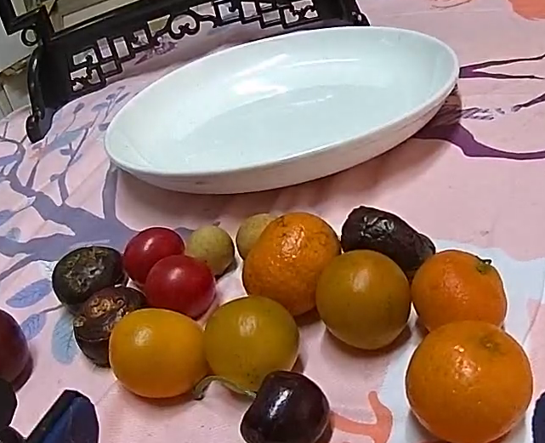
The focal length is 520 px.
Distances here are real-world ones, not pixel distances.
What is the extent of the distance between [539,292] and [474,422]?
3.23 inches

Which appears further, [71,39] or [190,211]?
[71,39]

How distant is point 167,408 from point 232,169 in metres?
0.123

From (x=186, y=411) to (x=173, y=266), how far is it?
67 millimetres

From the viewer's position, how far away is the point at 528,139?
29.0cm

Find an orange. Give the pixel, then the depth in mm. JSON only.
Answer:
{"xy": [467, 383], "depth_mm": 140}

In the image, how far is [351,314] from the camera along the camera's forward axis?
185mm

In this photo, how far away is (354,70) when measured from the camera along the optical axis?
1.386 feet

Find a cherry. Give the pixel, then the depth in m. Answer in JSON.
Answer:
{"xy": [283, 416], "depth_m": 0.160}

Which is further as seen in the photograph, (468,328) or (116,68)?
(116,68)

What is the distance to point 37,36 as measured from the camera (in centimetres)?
55.2

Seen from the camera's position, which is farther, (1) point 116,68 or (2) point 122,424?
(1) point 116,68

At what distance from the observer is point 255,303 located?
19.4 centimetres

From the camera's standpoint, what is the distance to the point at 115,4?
4.507ft

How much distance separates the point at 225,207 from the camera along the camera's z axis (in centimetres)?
30.8

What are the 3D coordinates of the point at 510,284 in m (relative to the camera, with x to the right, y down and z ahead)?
(0.100, 0.026, 0.204)

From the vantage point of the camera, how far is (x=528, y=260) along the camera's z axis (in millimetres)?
211

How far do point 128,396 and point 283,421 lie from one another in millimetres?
82

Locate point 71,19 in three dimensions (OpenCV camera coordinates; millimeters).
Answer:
(-623, -617, 1441)
